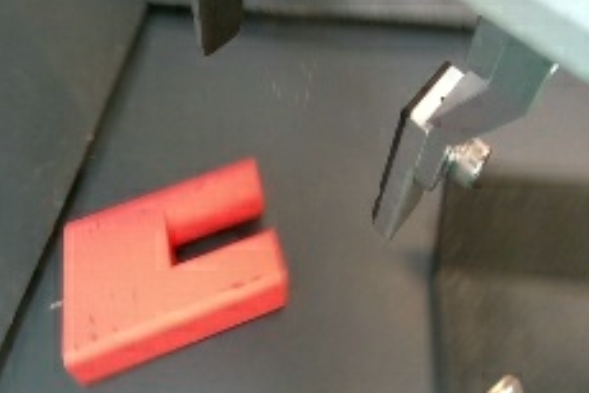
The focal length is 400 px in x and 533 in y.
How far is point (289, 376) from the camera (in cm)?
18.6
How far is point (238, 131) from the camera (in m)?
0.256
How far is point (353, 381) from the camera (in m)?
0.183
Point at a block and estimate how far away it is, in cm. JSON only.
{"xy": [126, 299], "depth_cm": 18.2}
